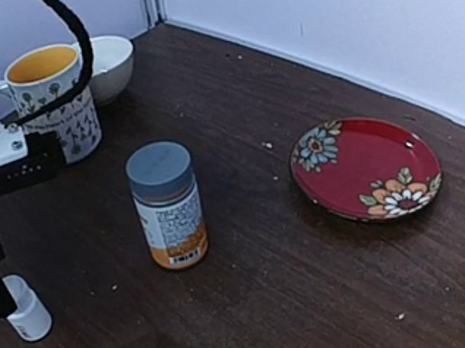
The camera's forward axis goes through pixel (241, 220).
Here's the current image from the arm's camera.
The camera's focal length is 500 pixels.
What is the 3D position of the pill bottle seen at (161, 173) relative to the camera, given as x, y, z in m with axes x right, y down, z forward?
-0.061, -0.036, 0.374
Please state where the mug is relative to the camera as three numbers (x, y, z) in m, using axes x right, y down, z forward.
-0.235, -0.184, 0.529
